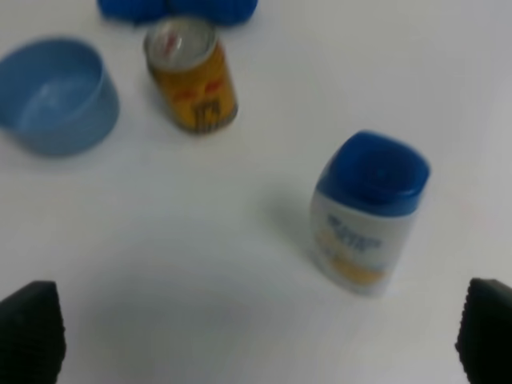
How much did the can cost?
I can't tell the can's price from the photo.
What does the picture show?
A white surface holds a blue bowl-like container, a golden can, a white bottle with a blue cap and a partly visible blue object, with dark gripper fingers at the lower edges.
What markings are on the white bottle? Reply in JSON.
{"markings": "blurry blue lettering with a yellow-orange patch below"}
What's the minimum gripper opening that fits around the yellow can located at 190,74?
About 60 mm across.
Give the true size of the yellow can located at 190,74 along its longest axis.
Approximately 100 mm.
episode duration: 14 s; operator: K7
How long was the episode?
The episode lasted 14 s.
Need depth of the shampoo bottle located at 368,211 from the camera.
Its depth is about 239 mm.
